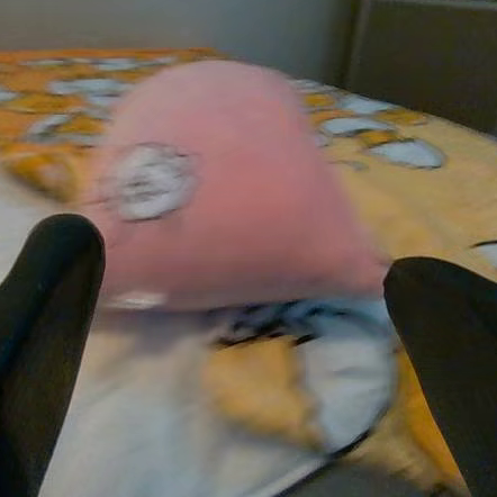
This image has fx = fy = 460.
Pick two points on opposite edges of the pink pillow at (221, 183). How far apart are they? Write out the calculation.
True span: about 20.6 cm
Opposite edges: (83, 193), (334, 175)
Span in pixels = sqrt((334 - 83)^2 + (193 - 175)^2) = 252 px
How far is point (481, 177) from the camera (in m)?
0.679
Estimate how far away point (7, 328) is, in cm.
6.4
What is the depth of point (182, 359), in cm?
35.6
